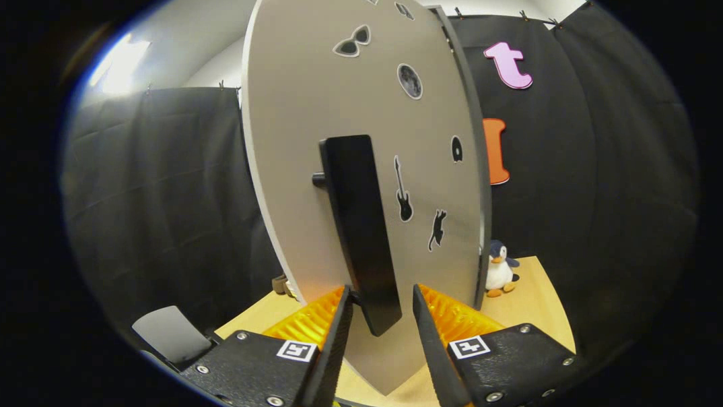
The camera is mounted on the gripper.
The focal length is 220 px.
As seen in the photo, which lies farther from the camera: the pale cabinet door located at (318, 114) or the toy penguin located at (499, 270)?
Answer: The toy penguin
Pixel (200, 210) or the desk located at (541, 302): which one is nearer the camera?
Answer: The desk located at (541, 302)
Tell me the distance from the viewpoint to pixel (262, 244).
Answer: 44.9 inches
